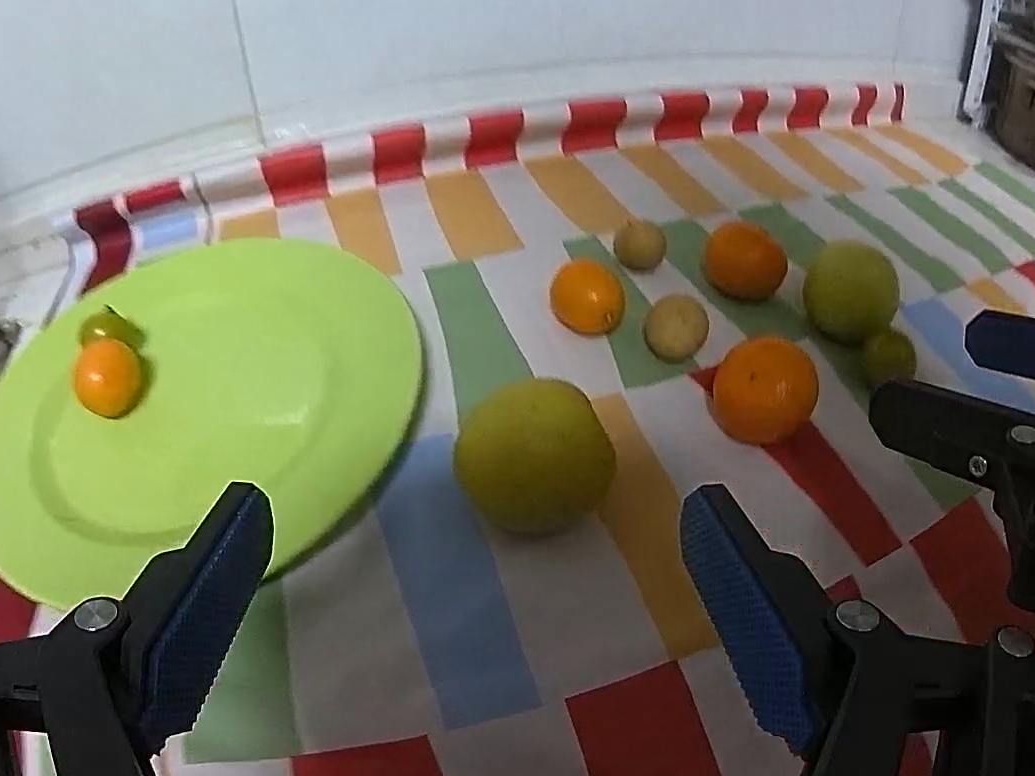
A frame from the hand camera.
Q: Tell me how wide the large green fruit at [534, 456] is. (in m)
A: Around 0.046 m, I'd say.
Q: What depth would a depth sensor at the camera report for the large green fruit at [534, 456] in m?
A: It's 0.176 m away.
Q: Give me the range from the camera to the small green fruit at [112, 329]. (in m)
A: The small green fruit at [112, 329] sits about 0.261 m away.
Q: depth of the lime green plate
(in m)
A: It's 0.247 m away.
